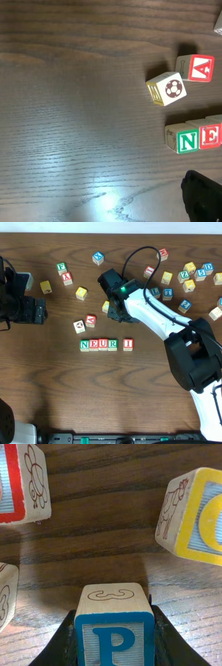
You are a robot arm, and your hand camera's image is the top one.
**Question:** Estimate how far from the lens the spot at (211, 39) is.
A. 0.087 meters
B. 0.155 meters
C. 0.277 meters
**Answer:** C

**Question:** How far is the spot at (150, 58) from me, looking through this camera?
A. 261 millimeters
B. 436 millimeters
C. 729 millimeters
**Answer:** A

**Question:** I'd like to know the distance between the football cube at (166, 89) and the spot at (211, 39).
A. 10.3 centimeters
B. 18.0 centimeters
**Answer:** A

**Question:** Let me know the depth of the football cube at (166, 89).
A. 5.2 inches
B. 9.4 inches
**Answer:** B

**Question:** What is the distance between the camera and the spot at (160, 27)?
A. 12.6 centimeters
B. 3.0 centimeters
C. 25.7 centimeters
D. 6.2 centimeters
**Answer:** C

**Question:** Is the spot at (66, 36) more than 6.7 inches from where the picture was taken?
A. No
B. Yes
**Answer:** B

